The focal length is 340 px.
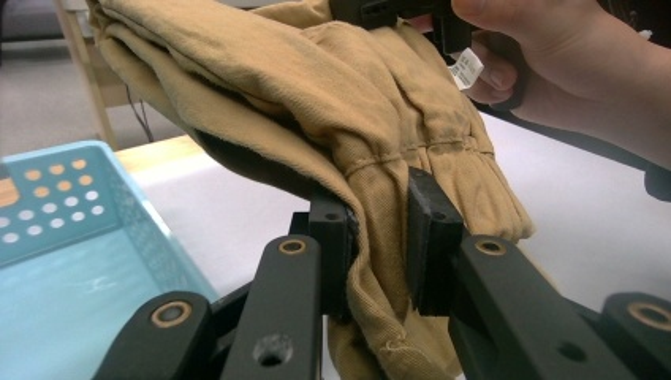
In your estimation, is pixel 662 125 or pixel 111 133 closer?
pixel 662 125

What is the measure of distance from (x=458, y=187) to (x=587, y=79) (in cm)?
14.4

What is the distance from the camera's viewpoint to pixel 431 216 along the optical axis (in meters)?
0.08

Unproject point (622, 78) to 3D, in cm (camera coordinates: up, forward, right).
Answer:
(6.5, 19.9, 16.8)

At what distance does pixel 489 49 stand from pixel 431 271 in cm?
20.6

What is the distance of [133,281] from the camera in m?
0.27

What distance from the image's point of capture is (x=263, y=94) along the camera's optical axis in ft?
0.31

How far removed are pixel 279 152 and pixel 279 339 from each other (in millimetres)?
54

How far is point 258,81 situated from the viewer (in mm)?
92

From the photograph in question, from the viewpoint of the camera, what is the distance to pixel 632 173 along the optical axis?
47.5 centimetres

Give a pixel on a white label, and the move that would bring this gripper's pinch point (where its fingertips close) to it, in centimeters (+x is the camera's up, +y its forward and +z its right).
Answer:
[467, 67], offset (8.8, 12.9, 8.3)

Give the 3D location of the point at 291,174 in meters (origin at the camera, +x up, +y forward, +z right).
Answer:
(0.005, 0.108, -0.014)

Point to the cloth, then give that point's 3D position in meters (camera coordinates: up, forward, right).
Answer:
(341, 119), at (0.020, 0.096, 0.002)

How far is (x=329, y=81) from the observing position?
0.10 meters

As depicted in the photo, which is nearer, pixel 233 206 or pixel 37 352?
pixel 37 352

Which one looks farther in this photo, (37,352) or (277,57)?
(37,352)

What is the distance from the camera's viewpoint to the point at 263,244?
316 mm

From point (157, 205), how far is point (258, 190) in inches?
4.09

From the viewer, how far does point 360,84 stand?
109 mm
